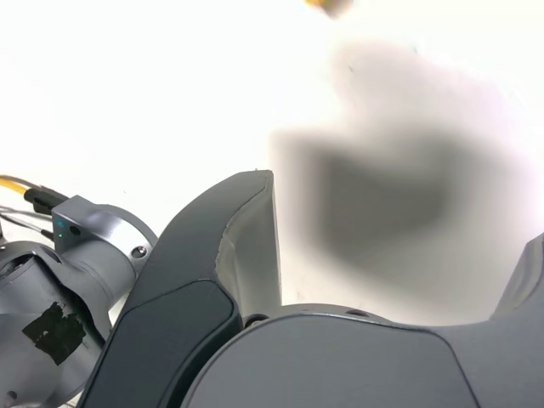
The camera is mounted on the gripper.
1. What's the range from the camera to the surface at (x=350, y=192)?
Approx. 23.0 centimeters
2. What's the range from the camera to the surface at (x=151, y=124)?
Approx. 25.3 centimeters
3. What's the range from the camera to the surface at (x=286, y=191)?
Approx. 24.5 centimeters
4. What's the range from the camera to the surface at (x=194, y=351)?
Approx. 6.1 centimeters
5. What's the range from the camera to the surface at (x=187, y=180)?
Approx. 26.8 centimeters
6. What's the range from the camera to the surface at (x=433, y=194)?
Approx. 21.3 centimeters
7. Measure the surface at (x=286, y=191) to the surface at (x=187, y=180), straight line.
Approx. 8.3 centimeters
